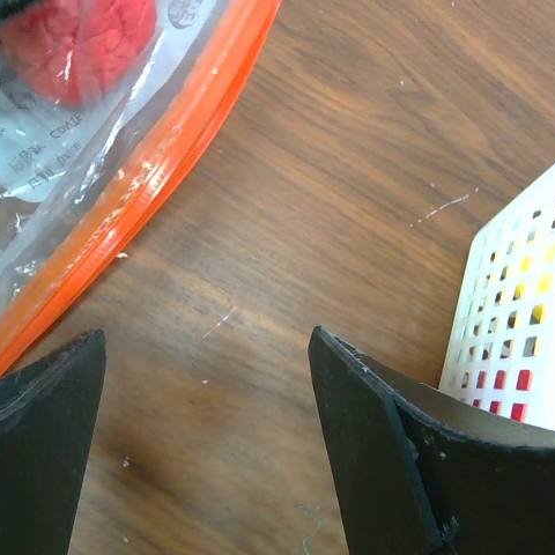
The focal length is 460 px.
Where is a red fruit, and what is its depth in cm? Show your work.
Location: (71, 49)
Opposite edges: (2, 52), (141, 52)
Apparent size = 141 − 2 = 139 px
True size ≈ 5.9 cm
Distance = focal length × true size ÷ apparent size = 460 × 5.9 ÷ 139 = 19.5 cm
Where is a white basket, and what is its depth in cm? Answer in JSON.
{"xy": [508, 359], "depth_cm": 15.5}
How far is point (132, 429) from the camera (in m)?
0.191
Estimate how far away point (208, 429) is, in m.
0.195
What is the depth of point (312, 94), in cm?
22.2
